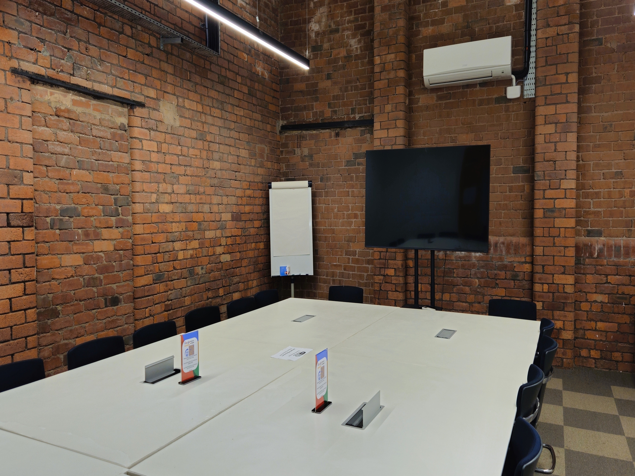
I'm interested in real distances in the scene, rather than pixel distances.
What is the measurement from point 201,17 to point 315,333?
3.81m

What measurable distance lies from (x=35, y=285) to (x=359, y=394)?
2593 mm

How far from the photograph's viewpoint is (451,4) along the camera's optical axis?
5.49 m

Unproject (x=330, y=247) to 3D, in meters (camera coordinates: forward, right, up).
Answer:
(6.36, 0.19, -0.13)

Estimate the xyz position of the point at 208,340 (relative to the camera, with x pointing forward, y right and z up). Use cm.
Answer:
(318, -78, -73)

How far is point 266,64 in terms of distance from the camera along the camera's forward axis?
20.6 feet

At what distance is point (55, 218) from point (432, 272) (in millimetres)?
3580

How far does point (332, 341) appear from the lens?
3114mm

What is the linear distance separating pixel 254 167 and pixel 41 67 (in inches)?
116

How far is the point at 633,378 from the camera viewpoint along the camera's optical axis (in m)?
4.63

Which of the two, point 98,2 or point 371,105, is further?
point 371,105

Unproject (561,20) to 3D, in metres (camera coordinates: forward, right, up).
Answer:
(4.78, 2.65, 2.37)

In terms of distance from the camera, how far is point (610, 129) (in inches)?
189

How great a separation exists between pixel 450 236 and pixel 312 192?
8.28 ft

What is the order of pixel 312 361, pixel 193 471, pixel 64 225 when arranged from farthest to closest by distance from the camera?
pixel 64 225 → pixel 312 361 → pixel 193 471

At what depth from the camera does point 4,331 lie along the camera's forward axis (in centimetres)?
314

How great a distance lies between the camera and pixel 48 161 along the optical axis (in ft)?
11.3

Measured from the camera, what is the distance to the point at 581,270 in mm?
4978

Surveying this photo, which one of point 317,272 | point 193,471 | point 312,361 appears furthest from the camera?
point 317,272

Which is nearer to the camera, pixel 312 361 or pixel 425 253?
pixel 312 361

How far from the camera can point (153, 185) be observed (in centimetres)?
440

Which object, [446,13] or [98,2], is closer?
[98,2]

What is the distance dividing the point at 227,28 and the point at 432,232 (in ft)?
11.4
